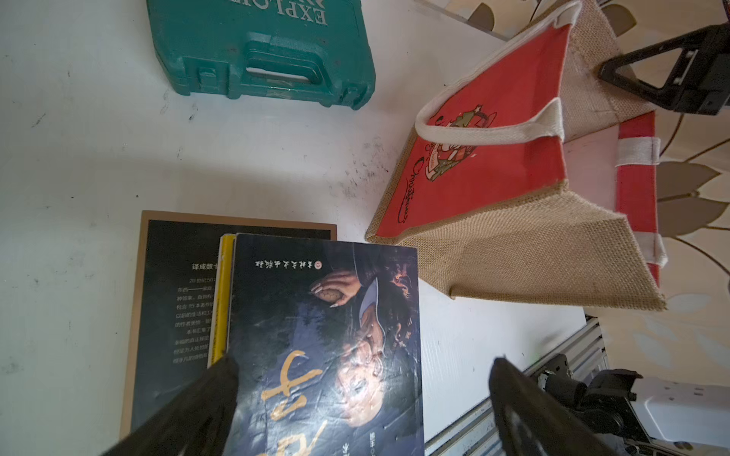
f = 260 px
- I'm wondering how far the canvas bag @ [481, 174] is from pixel [616, 295]. Answer in a sentence.
- A straight line from pixel [616, 295] to the canvas bag @ [481, 174] would be 151 mm long.
- I'm wondering how far pixel [529, 72] is from pixel [468, 428]. Answer in a sentence.
- A straight line from pixel [468, 428] to pixel [529, 72] would be 454 mm long.
- I'm wondering how far pixel [174, 28] is from pixel [359, 246]. Answer in a sentence.
- A straight line from pixel [359, 246] to pixel [174, 28] would be 259 mm long.
- I'm wondering how far pixel [622, 379] is from pixel [268, 121]. Answer in a sentence.
- A straight line from pixel [268, 121] to pixel [622, 379] would be 638 mm long.
- What distance separates pixel [616, 295] from the camera? Answer in a sentence.
- Measured from the camera, pixel [616, 295] is 219 mm away.
- What's the distance to the canvas bag @ [481, 174] from the camera position? Answer in a sentence.
- The camera is separated from the canvas bag @ [481, 174] by 226 mm.
- For this image, is the camera closer to pixel [529, 72] or not, when compared with pixel [468, 428]? Return a boolean.
- True
